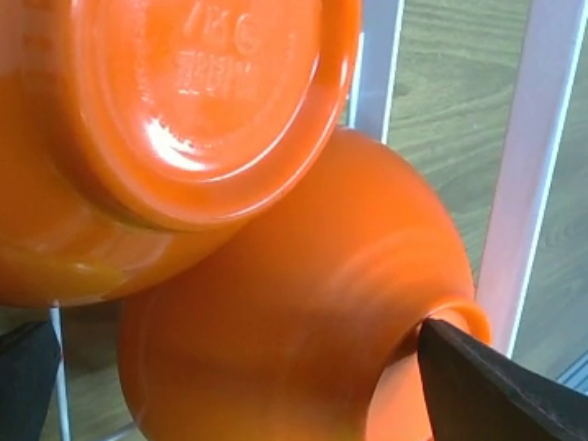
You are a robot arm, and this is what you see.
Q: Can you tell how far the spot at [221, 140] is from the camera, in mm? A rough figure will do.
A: 89
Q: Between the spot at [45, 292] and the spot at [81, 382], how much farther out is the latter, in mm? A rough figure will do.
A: 114
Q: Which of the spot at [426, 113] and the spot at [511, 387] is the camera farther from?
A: spot at [426, 113]
